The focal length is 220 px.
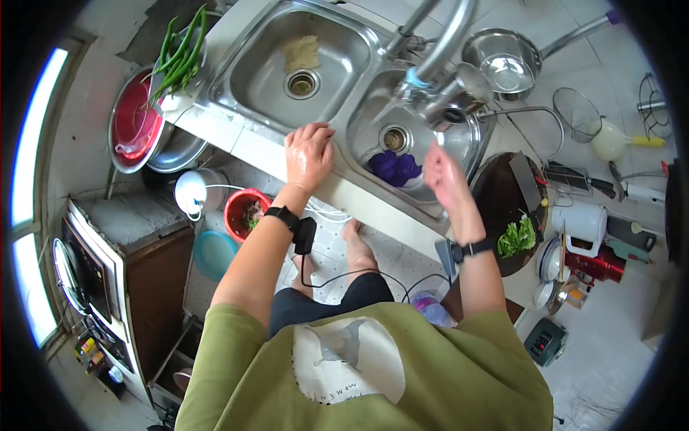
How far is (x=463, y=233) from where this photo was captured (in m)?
0.37

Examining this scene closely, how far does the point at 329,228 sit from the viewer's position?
1.30 m

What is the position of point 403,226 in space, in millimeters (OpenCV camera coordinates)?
(133, 26, 532)

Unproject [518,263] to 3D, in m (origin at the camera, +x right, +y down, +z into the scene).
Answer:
(0.560, 0.158, 0.555)

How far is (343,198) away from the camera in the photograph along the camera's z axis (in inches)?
19.66

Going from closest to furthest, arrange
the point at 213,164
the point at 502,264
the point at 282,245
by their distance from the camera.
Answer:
1. the point at 282,245
2. the point at 502,264
3. the point at 213,164

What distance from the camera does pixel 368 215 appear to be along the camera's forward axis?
0.51 m

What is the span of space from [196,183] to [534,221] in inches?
52.69

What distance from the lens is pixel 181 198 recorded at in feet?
2.80

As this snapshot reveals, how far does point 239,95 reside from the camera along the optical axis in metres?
0.49

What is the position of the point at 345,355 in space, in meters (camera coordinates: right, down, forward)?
(-0.004, 0.187, 0.252)

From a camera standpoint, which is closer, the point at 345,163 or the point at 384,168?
the point at 345,163

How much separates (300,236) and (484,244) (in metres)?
0.49

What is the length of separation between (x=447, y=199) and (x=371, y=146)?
32.8 centimetres

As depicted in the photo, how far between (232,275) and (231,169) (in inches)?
43.54

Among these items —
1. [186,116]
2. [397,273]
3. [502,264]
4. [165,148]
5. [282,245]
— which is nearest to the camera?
[282,245]

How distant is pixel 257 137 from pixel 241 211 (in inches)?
29.75

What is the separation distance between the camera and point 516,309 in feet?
2.35

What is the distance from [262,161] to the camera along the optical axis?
434 millimetres

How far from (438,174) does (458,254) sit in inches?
5.97

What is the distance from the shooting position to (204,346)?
0.18 meters

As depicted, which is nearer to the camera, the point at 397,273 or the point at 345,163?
the point at 345,163
